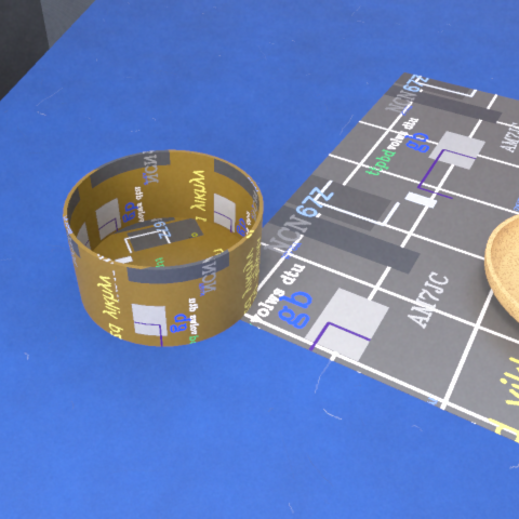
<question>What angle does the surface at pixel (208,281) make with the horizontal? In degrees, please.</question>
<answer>89 deg</answer>
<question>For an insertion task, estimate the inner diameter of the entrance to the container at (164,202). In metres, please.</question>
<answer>0.092 m</answer>
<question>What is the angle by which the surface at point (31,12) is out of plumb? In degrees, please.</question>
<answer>0 deg</answer>
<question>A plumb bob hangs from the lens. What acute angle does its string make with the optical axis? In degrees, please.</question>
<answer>49 deg</answer>
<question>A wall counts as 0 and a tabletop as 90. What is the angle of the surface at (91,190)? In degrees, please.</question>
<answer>1 deg</answer>
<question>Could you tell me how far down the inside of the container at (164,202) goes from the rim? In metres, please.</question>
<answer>0.044 m</answer>
